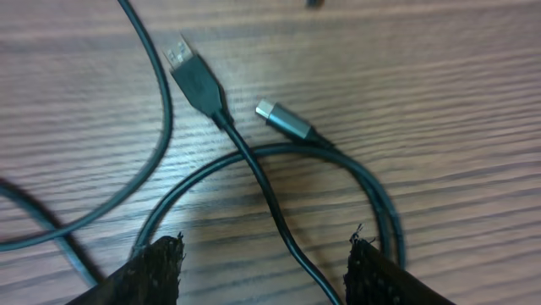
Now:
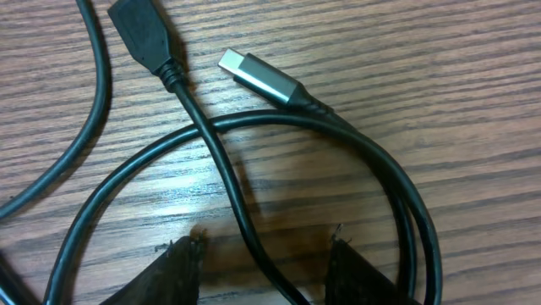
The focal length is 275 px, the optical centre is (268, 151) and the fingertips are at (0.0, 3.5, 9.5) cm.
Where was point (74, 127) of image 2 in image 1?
[143, 152]
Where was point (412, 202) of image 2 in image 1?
[387, 209]
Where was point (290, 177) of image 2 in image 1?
[302, 191]
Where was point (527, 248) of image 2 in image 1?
[462, 241]
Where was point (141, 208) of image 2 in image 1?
[193, 214]
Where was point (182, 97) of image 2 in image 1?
[231, 133]
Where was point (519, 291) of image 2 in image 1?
[457, 271]
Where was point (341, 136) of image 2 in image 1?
[340, 162]
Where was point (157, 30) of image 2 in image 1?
[211, 88]
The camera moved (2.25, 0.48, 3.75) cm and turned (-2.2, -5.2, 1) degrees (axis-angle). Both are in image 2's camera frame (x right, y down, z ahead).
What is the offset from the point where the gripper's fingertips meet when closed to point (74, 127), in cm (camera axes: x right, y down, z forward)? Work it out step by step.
In image 1: (143, 152)
Lens distortion: small
Corrected for the turn = (143, 152) rotated by (2.2, 5.2, -1) degrees = (172, 143)
Parallax in x = 172 - 74 = 98 px
Pixels from centre = 172 - 268 = -96 px
Depth = (focal length * move right - pixels from centre * move ahead) / parallax = (275 * 2.25 - (-96) * 3.75) / 98 = (618.75 - (-360)) / 98 = 978.75 / 98 = 10.0 cm
Right of the camera = (x - centre x) * depth / focal length = (74 - 268) * 10.0 / 275 = -7.1 cm
Down from the camera = (y - centre y) * depth / focal length = (127 - 151) * 10.0 / 275 = -0.9 cm
Offset = (right, down, depth) - fingertips = (-7.1, -0.9, 10.0) - (0.0, 3.5, 9.5) = (-7.1, -4.4, 0.5) cm
Between the fingers? no
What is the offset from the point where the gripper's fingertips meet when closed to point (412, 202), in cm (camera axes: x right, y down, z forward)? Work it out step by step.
In image 1: (387, 209)
Lens distortion: small
Corrected for the turn = (387, 209) rotated by (2.2, 5.2, -1) degrees = (418, 198)
Parallax in x = 418 - 412 = 6 px, too small to triangulate
Depth: about 9.4 cm
Right of the camera = (x - centre x) * depth / focal length = (412 - 268) * 9.4 / 275 = 4.9 cm
Down from the camera = (y - centre y) * depth / focal length = (202 - 151) * 9.4 / 275 = 1.7 cm
Offset = (right, down, depth) - fingertips = (4.9, 1.7, 9.4) - (0.0, 3.5, 9.5) = (4.9, -1.8, -0.1) cm
Between the fingers? maybe
